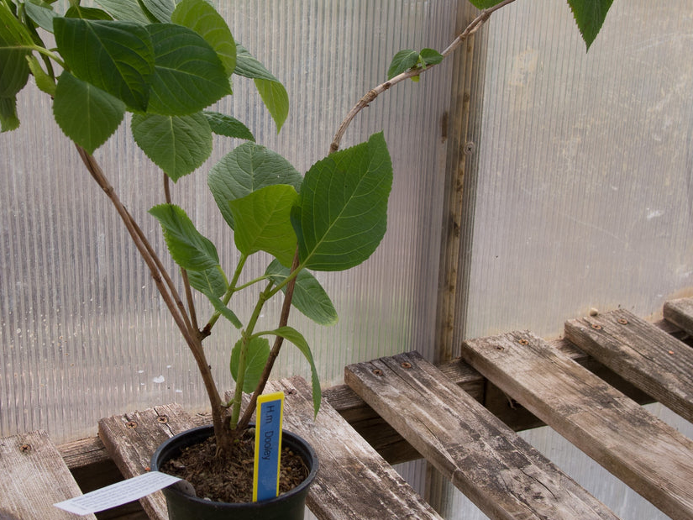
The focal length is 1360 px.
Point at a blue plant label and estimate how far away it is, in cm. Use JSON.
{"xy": [268, 445], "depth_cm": 128.3}
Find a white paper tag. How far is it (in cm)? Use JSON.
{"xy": [118, 493], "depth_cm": 124.6}
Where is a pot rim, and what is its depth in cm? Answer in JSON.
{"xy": [206, 433], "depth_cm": 141.4}
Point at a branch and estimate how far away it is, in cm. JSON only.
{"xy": [421, 70], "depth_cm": 147.0}
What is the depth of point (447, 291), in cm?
191.1
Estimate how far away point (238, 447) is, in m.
1.367
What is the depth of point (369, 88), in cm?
179.3
